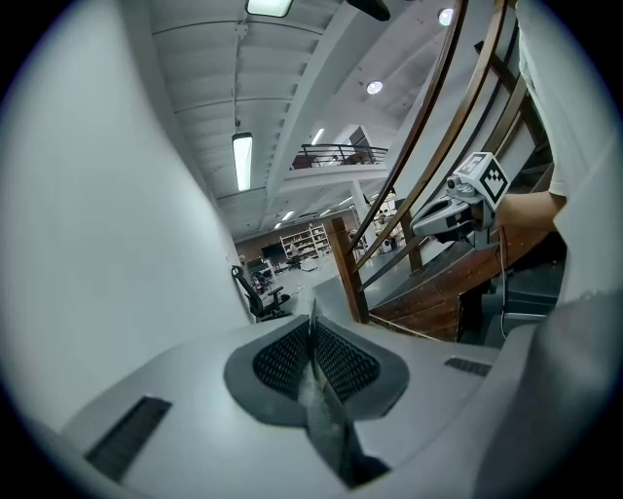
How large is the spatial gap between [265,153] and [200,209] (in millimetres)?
1264

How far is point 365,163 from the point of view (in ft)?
14.944

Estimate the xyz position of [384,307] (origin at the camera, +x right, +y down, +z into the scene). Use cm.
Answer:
(74.2, 61.8, 133.4)

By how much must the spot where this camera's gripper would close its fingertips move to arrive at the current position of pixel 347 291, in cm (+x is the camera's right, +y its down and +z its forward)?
(40.3, 46.0, 148.3)

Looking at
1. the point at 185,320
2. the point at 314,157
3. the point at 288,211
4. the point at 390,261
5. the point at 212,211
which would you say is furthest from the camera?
the point at 288,211

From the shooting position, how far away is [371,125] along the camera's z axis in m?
4.759

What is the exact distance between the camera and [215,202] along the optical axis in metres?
2.426

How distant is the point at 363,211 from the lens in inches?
156.50

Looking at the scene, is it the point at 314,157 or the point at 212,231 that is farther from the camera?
the point at 314,157

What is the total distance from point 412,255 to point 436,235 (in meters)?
2.351

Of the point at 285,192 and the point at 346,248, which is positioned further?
the point at 285,192

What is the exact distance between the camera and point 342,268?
1531mm

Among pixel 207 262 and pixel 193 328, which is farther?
pixel 207 262

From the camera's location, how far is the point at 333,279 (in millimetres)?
3637

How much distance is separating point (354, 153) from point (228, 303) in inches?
211.34

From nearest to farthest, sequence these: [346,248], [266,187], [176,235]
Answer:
[176,235]
[346,248]
[266,187]

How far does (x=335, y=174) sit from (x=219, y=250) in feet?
10.960

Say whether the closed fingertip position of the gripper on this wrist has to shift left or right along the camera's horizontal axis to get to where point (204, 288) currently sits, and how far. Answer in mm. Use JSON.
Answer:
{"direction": "left", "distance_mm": 700}

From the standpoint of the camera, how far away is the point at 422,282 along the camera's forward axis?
3.068ft

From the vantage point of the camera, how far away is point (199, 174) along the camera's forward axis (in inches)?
58.11

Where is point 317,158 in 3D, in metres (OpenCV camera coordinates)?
(0.207, -2.556, 3.875)

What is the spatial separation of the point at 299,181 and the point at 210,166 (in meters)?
2.034

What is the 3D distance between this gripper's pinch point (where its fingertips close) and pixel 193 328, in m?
0.734

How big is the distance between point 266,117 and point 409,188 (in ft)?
6.805

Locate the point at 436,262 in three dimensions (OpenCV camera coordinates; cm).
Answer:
(140.9, 18.0, 134.4)

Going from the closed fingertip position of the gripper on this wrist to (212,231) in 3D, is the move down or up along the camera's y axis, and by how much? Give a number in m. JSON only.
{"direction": "up", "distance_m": 0.236}

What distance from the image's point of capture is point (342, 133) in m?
5.003
